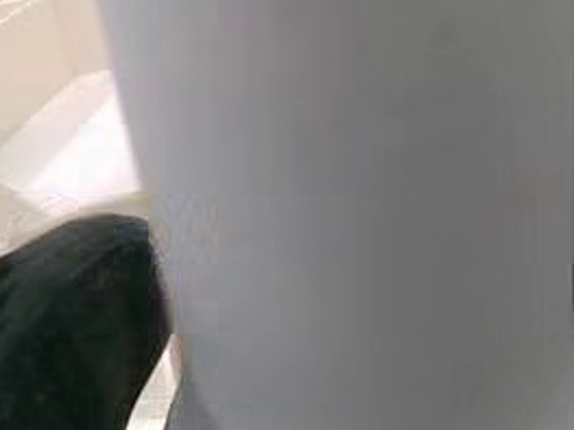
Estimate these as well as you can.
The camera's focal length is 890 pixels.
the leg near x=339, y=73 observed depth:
62 mm
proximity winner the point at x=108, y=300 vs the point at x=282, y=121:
the point at x=282, y=121
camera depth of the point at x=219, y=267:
72 mm
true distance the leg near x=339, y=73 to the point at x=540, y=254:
22 mm
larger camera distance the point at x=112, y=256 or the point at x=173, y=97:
the point at x=112, y=256
